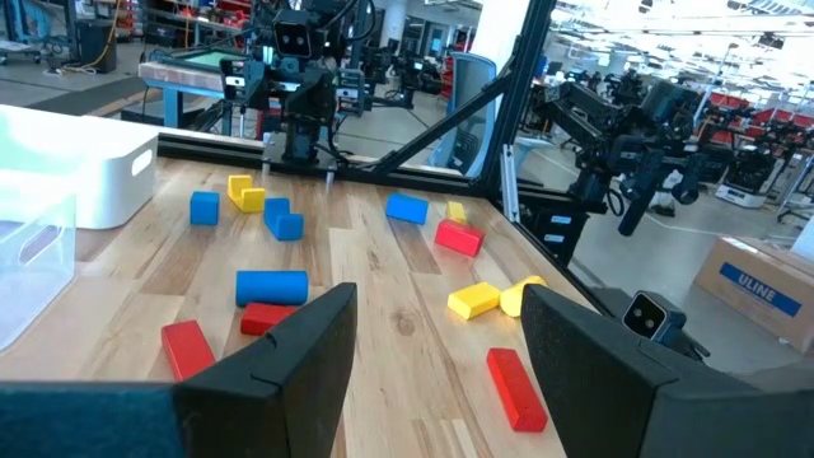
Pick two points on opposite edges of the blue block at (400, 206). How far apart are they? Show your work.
Physical size ≈ 6.3 cm
Endpoints: (386, 203), (426, 212)
Size in the image = √((426 − 386)² + (212 − 203)²) = 41 px
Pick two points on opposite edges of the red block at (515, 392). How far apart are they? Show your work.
Physical size ≈ 7.6 cm
Endpoints: (494, 348), (534, 431)
Size in the image = √((534 − 494)² + (431 − 348)²) = 92 px
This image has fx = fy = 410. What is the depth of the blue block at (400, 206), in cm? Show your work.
Depth = focal length × physical size ÷ size in the image = 410 × 6.3 ÷ 41 = 63.0 cm
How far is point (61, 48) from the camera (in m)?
3.75
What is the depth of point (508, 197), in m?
0.73
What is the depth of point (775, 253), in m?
2.76
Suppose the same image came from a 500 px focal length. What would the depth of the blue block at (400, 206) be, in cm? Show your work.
Depth = focal length × physical size ÷ size in the image = 500 × 6.3 ÷ 41 = 76.8 cm
